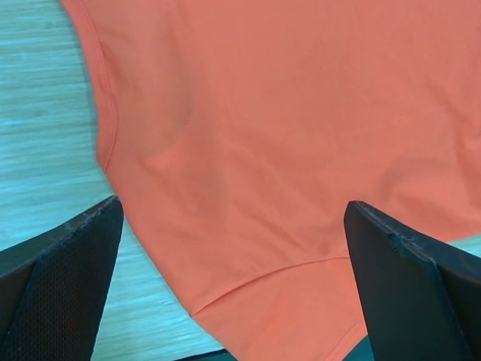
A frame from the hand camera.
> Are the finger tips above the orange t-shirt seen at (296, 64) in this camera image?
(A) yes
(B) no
B
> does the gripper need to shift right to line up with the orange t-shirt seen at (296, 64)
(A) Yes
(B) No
A
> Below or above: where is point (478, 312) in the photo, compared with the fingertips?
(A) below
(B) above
A
